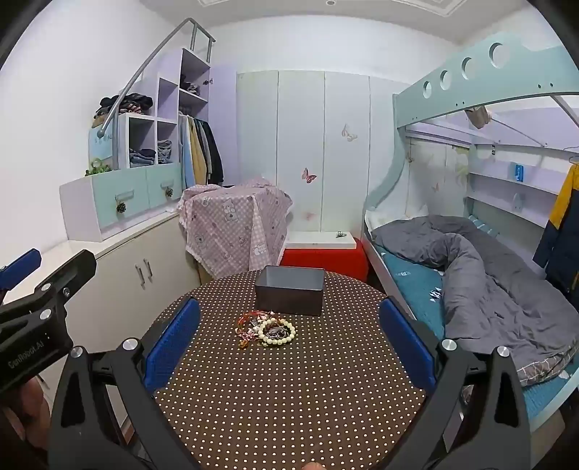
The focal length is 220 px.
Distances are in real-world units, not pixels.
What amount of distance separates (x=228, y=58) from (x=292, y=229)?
68.98 inches

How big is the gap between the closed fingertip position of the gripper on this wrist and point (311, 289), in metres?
0.32

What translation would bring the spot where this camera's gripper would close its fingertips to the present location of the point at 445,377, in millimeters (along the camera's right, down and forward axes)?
(50, 9, -81)

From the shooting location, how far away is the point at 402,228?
5.029 feet

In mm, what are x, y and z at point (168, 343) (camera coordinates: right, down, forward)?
(-49, 44, 75)

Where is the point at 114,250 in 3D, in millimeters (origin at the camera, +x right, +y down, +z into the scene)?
(-699, 56, 695)

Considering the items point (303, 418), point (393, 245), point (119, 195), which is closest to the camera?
point (303, 418)

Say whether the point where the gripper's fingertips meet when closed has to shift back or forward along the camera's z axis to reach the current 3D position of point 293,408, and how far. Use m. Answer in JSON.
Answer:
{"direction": "forward", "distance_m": 0.116}

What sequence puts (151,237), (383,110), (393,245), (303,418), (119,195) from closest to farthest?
(303,418)
(119,195)
(151,237)
(393,245)
(383,110)

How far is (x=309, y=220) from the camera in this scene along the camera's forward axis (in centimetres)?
196.1

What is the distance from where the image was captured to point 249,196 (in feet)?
3.93

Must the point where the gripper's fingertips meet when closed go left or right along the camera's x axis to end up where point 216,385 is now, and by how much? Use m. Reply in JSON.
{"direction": "left", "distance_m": 0.113}

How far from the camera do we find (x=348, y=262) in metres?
1.68

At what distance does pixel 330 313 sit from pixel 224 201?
37.74 inches

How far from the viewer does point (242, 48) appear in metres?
1.48

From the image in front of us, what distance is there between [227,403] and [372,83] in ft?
7.13

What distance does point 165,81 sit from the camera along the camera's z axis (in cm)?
98.7

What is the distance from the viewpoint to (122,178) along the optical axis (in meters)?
0.81

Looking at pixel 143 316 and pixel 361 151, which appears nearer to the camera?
pixel 143 316

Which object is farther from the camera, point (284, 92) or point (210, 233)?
point (284, 92)

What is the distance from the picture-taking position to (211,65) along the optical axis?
1.51 m

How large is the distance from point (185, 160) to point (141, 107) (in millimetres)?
498

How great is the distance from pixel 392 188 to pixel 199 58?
195.7 centimetres

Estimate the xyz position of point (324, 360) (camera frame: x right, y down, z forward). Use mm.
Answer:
(61, 209, 332)

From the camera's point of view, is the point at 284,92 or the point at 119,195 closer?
the point at 119,195

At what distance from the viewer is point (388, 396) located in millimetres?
244

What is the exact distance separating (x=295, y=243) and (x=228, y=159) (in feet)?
2.94
